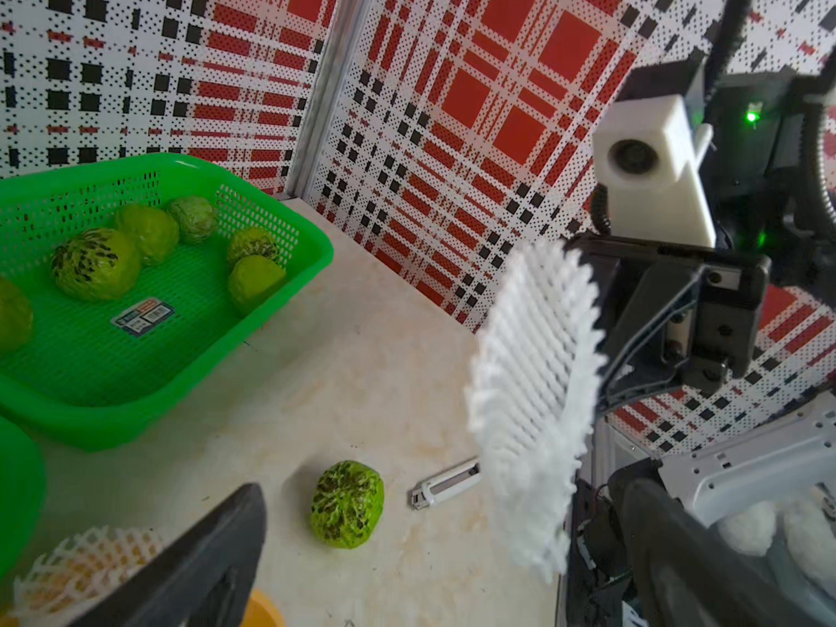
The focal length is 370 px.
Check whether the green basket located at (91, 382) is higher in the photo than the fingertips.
yes
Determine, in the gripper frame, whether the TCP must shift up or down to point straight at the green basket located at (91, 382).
down
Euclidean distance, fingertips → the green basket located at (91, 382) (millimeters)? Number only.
423
